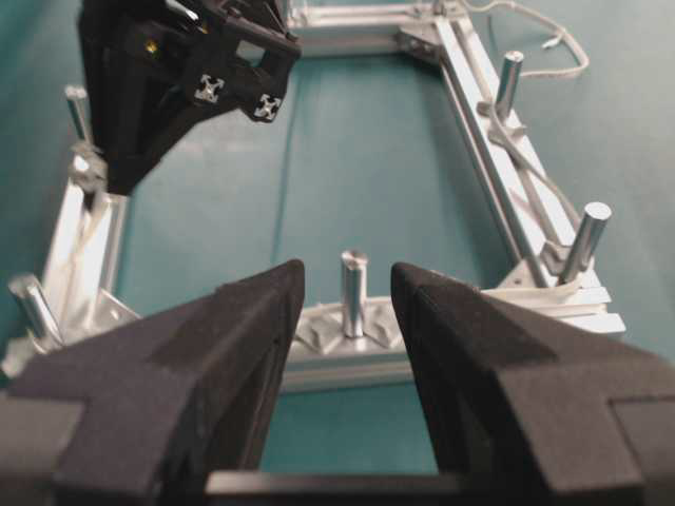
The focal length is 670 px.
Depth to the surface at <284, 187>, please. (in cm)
46

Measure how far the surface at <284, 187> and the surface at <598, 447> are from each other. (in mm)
409

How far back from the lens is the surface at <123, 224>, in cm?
44

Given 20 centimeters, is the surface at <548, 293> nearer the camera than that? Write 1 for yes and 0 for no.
0

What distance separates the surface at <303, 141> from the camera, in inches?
20

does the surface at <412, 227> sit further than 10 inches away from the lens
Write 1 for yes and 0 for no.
1

